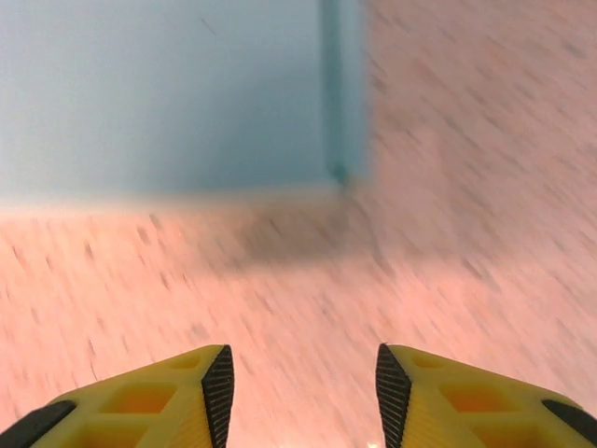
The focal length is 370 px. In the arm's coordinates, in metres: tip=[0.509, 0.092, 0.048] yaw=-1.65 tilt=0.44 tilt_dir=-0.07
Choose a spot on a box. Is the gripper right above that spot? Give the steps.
Box: pixel (169, 93)
Where the gripper would land: (305, 325)
Offset right in the image ≈ -0.030 m
Offset up in the image ≈ 0.066 m
Image right, in the arm's axes = (cos(yaw), sin(yaw)) = (cos(-1.65), sin(-1.65)) = (-0.079, -0.997)
Image up, in the arm's axes = (-sin(yaw), cos(yaw)) = (0.997, -0.079)
Move = offset right × image right + offset up × image up = -0.030 × (-0.079, -0.997) + 0.066 × (0.997, -0.079) = (0.068, 0.025) m
Goal = tip + move = (0.509, 0.092) + (0.068, 0.025) = (0.577, 0.117) m
Length of the move = √(0.068² + 0.025²) = 0.072 m
Lined up (within 0.02 m)? 0.072 ≥ 0.02, so no
